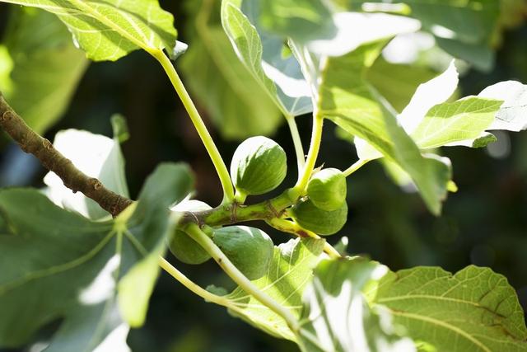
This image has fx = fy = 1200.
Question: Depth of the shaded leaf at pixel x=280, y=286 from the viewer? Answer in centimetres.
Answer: 70.7 cm

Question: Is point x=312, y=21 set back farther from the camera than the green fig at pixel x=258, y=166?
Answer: No

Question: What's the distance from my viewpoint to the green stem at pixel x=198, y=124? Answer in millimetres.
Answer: 706 mm

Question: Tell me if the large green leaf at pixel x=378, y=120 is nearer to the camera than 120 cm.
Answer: Yes

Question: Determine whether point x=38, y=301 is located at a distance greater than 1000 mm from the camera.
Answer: No

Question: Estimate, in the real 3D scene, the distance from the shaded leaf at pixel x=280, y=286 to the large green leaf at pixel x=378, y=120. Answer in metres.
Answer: 0.135 m

